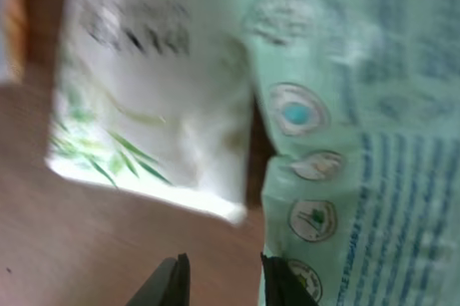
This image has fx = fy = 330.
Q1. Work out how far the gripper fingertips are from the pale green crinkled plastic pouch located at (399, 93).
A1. approximately 7.2 centimeters

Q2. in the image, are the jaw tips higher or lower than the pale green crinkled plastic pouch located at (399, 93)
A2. lower

